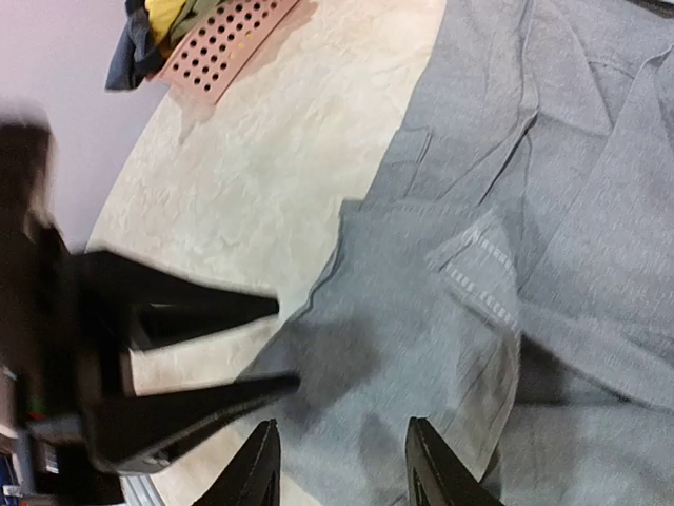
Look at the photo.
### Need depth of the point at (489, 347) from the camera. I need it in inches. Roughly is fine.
It's 5in away.

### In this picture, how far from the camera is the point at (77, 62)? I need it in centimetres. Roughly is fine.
37cm or so.

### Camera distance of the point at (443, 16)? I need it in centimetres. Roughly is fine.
It's 23cm away.

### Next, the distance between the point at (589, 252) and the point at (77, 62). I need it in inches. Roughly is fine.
Around 24in, point to point.

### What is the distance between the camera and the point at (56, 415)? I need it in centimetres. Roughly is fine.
Roughly 8cm from the viewpoint.

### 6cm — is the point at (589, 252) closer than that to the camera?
No

